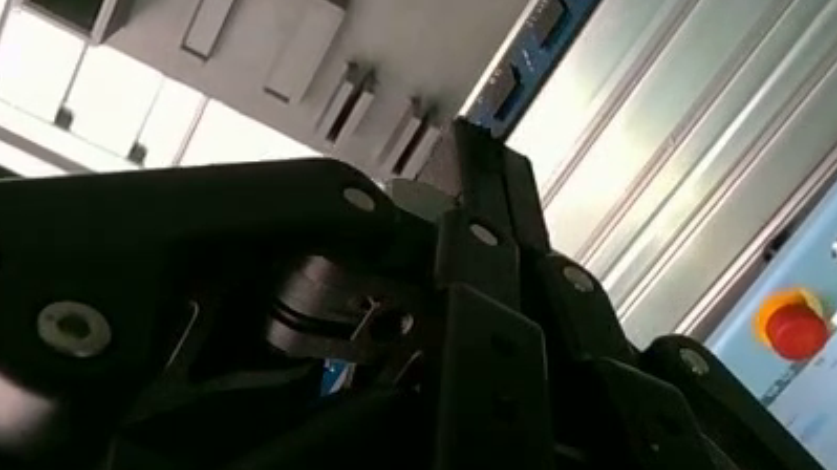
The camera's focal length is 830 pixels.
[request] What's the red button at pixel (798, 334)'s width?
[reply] 1.2 inches
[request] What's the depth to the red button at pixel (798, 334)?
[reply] 16.8 inches
